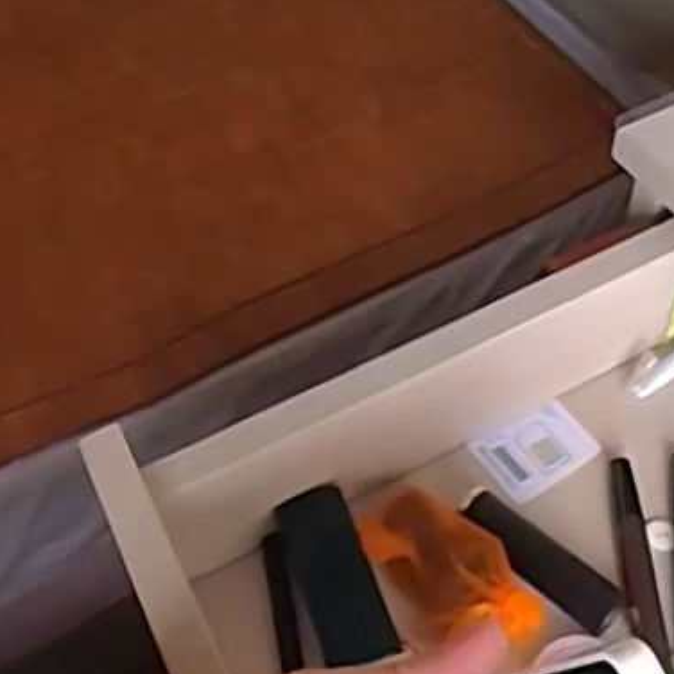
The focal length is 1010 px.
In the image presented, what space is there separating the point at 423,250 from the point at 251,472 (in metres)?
0.369

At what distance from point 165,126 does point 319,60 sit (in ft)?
0.497

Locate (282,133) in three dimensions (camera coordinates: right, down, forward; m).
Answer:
(-0.046, -0.172, 0.838)

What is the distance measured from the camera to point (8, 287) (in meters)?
0.787

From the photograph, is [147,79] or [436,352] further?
[147,79]

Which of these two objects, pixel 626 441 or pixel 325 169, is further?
pixel 325 169

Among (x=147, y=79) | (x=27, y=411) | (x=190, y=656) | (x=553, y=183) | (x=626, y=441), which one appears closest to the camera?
(x=190, y=656)

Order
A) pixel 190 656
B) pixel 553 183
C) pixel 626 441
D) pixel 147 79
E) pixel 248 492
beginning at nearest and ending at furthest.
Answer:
pixel 190 656 < pixel 248 492 < pixel 626 441 < pixel 553 183 < pixel 147 79

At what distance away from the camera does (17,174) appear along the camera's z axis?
2.745ft

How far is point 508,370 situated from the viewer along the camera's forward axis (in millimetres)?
483

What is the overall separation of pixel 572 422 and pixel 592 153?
345 mm

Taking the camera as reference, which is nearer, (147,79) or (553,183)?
(553,183)

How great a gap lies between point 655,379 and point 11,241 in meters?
0.520

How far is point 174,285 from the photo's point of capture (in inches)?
30.01

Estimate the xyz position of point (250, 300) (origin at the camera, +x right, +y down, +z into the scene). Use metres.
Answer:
(-0.065, -0.028, 0.748)

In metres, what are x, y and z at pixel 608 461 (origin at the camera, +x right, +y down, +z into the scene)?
(0.131, 0.059, 0.498)

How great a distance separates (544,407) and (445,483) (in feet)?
0.210

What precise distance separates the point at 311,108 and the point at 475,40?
17.1 cm

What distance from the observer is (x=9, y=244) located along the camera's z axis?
0.805 metres

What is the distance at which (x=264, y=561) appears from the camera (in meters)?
0.496

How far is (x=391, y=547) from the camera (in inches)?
17.43

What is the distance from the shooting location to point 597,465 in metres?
0.501

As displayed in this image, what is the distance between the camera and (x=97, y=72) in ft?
3.006
